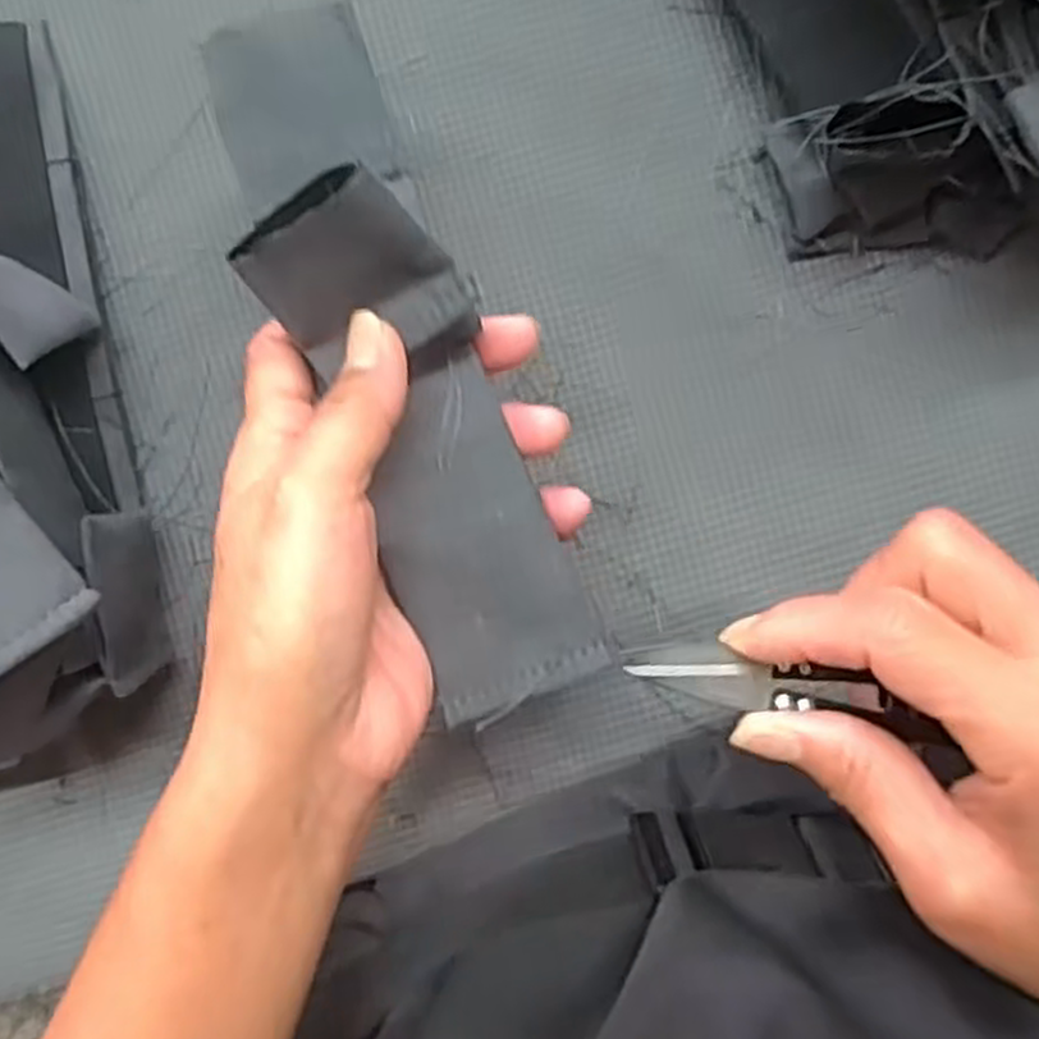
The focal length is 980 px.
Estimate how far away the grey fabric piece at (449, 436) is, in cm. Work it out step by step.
Edge pixels: (308, 182), (544, 694)
True size ≈ 14.5 cm
Size in pixels = √((544 − 308)² + (694 − 182)²) = 564 px
Distance from the camera = focal length × true size / size in pixels = 980 × 14.5 / 564 = 25.2 cm
